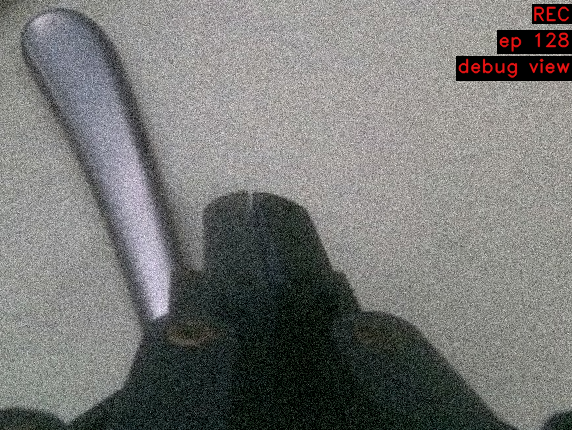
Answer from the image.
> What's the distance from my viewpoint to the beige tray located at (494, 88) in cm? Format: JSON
{"value_cm": 14}
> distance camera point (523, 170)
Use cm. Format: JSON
{"value_cm": 14}
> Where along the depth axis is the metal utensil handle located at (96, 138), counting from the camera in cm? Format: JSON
{"value_cm": 12}
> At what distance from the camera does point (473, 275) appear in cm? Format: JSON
{"value_cm": 13}
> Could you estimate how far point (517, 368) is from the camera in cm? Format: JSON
{"value_cm": 12}
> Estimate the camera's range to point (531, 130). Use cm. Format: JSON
{"value_cm": 14}
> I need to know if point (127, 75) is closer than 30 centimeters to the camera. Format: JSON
{"value": true}
